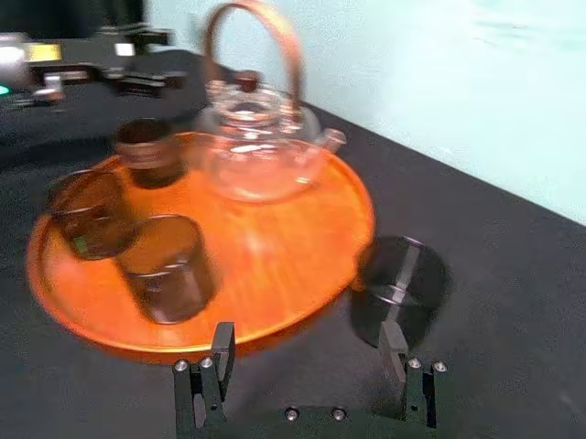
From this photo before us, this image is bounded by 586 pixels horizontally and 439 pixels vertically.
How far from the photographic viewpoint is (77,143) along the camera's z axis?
51.4cm

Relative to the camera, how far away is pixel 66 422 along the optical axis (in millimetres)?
231

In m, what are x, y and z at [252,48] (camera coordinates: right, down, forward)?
(-0.081, -0.335, 0.681)

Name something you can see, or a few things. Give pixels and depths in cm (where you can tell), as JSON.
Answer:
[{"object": "glass", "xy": [400, 288]}, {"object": "tray", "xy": [275, 237], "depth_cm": 35.7}]

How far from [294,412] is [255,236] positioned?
245mm

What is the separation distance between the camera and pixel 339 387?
24.8 cm

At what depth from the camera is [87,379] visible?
0.252 metres

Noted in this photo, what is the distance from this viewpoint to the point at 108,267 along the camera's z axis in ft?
1.075

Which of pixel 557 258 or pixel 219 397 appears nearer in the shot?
pixel 219 397

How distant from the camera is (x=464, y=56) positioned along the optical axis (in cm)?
39.2

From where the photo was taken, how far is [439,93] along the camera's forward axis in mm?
434

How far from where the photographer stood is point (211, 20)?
0.347 m

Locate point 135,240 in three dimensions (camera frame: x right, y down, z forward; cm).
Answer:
(-12.7, 1.2, 28.4)

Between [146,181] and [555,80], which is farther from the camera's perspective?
[146,181]

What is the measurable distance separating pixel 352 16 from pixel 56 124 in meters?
0.476

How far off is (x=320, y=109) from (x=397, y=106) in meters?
0.143

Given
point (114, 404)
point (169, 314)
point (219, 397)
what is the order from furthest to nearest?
point (169, 314) > point (114, 404) > point (219, 397)

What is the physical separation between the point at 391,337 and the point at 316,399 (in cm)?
10.5
